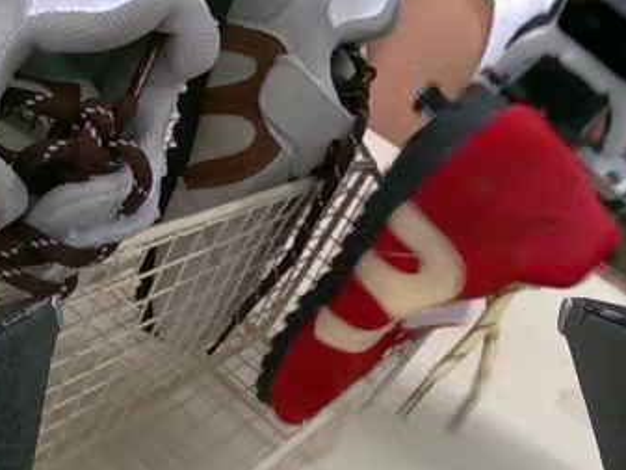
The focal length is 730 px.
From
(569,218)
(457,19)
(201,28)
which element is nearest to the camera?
(201,28)

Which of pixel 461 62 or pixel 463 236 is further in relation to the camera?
pixel 461 62

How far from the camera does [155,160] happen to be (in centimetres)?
16.9

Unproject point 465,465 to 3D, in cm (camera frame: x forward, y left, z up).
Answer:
(43.4, -8.9, -13.5)

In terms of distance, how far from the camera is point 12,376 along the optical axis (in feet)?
0.264

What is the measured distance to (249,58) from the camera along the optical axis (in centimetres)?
26.2

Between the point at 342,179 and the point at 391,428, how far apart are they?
0.192 metres

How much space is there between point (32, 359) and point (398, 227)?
158mm

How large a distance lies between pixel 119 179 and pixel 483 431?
37.3 centimetres

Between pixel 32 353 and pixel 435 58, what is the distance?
2.859ft

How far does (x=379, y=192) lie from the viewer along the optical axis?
238 mm

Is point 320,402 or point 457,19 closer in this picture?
point 320,402

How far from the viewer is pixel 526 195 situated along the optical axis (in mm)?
226

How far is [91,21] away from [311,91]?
123 mm

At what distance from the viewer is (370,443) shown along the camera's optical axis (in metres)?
0.407

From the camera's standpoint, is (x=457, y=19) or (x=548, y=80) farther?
(x=457, y=19)

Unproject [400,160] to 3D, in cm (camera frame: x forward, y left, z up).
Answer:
(23.8, -2.7, 2.4)

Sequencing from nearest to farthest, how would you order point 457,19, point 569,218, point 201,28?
point 201,28
point 569,218
point 457,19

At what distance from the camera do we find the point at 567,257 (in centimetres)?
22.9

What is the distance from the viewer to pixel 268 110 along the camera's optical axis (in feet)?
0.853

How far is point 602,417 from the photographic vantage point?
0.315 feet

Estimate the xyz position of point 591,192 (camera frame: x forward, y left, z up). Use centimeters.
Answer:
(23.2, -8.4, 1.3)
